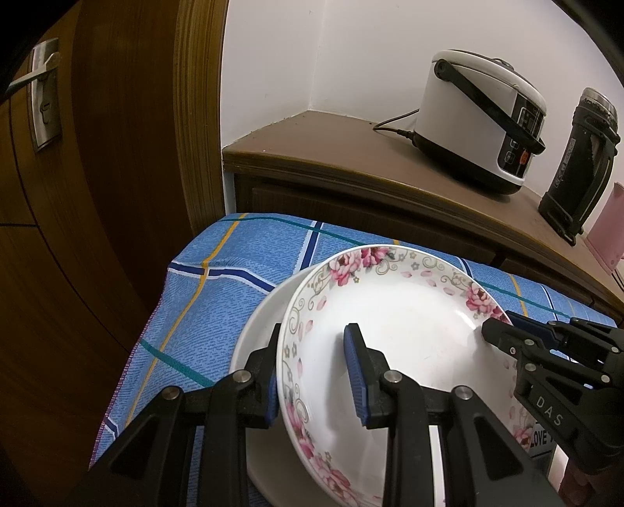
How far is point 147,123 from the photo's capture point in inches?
5.66

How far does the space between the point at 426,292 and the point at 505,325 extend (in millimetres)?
66

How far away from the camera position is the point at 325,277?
5.15 inches

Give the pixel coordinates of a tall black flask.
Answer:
(581, 164)

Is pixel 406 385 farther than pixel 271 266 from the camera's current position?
No

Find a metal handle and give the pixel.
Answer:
(39, 78)

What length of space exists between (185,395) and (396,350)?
11.7 centimetres

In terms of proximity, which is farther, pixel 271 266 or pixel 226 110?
pixel 226 110

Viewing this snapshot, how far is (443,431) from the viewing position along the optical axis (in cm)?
5.8

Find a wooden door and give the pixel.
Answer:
[59,234]

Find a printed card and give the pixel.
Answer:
[542, 439]

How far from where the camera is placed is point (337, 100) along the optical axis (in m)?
0.483

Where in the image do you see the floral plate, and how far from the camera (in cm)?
[402,328], 14.3 cm

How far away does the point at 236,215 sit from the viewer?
242 millimetres

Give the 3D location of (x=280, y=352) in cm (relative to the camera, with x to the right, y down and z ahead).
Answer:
(-1.3, 3.4, 8.9)

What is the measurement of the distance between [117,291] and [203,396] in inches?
15.76

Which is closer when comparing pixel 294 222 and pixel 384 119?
pixel 294 222

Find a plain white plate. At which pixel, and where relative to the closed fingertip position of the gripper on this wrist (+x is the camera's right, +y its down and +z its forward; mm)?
(259,332), offset (-30, 2, -2)

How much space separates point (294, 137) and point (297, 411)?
31.2 cm

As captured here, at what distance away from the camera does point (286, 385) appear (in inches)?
3.23

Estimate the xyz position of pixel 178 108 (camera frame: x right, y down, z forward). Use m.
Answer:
(-0.109, -0.127, 0.137)

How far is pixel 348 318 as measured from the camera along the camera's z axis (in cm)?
13.8

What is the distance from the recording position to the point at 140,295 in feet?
1.226
